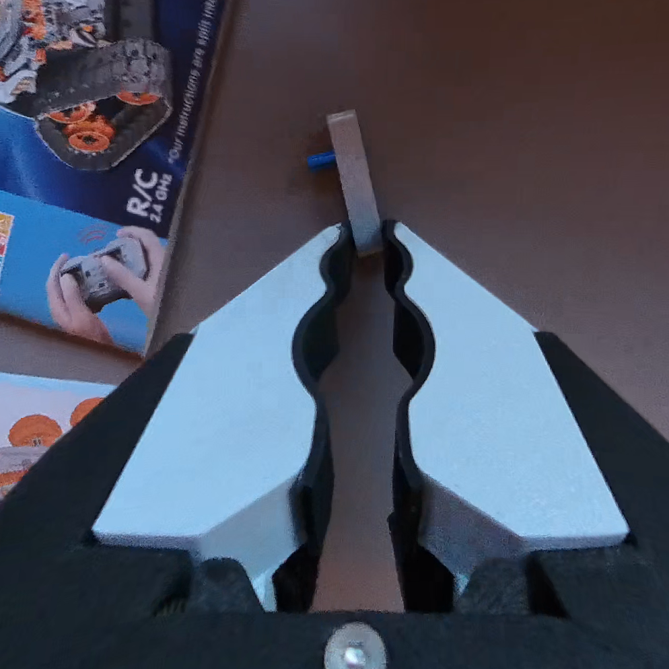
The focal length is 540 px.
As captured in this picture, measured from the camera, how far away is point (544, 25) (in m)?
0.133

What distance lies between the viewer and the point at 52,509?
0.073m

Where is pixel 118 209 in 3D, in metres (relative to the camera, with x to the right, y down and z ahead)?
(-0.061, -0.038, 0.157)

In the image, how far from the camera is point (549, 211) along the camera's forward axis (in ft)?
0.472

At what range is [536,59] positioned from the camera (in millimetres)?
135

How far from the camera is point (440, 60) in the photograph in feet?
0.456

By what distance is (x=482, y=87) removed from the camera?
13.9 centimetres

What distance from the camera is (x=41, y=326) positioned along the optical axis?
174mm

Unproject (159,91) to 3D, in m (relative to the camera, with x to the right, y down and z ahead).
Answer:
(-0.048, -0.070, 0.149)

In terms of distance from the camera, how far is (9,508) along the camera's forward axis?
7.4 centimetres

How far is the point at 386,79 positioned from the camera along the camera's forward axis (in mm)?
142
